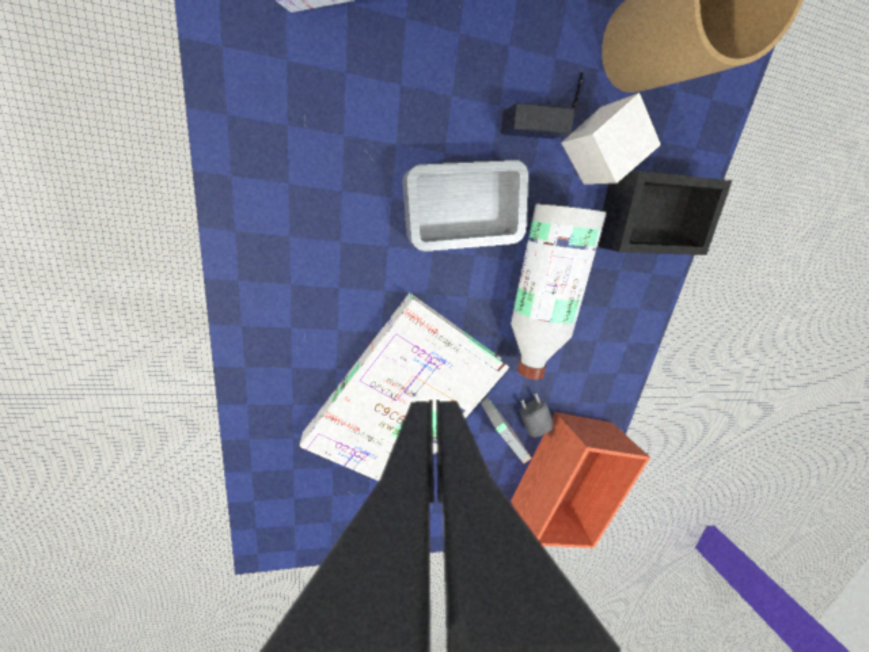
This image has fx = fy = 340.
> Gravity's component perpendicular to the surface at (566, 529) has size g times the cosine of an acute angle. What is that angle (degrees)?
90
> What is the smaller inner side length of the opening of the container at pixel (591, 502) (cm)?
9.2
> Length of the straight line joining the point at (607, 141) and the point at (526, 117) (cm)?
7.4
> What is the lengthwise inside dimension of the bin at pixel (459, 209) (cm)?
9.4
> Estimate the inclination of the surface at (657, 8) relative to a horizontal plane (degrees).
86
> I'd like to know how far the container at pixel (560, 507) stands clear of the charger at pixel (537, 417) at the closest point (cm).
0.9
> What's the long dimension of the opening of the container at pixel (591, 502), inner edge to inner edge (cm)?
14.9
